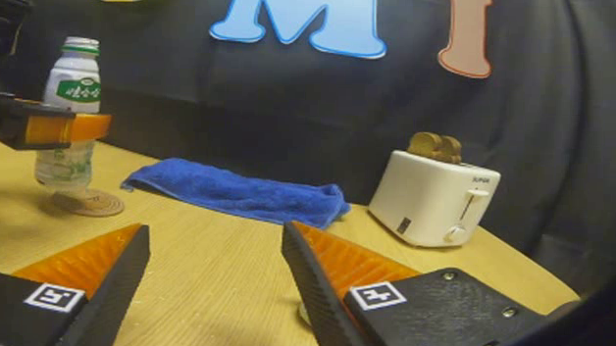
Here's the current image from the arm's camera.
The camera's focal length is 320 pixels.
Input: Quick one: depth of the point at (x=320, y=197)?
A) 21.0 in
B) 10.0 in
Output: A)
Input: Give an estimate of the distance between the point at (x=110, y=49) and the point at (x=164, y=149).
A) 13.2 in
B) 7.8 in
C) 22.3 in
Output: A)
Input: What's the camera depth reading for the point at (x=226, y=30)?
A) 35.5 in
B) 24.1 in
Output: B)
Input: Estimate how far from the lens the point at (x=180, y=56) is.
A) 51.0 in
B) 24.6 in
C) 5.7 in
D) 11.8 in
Output: B)
Input: Roughly how far is the point at (x=315, y=317) from the point at (x=180, y=56) in the actual scene?
A) 27.2 in
B) 59.5 in
Output: A)
Input: I want the one farther from the camera, the point at (x=164, y=149) or the point at (x=315, y=317).
A) the point at (x=315, y=317)
B) the point at (x=164, y=149)
Output: B)
Input: What's the range from the camera to the point at (x=110, y=49)?
A) 6.3 in
B) 12.4 in
C) 3.3 in
D) 24.1 in
Output: D)
Input: The point at (x=161, y=12) — depth?
A) 34.2 in
B) 16.8 in
C) 23.9 in
D) 11.7 in
Output: C)
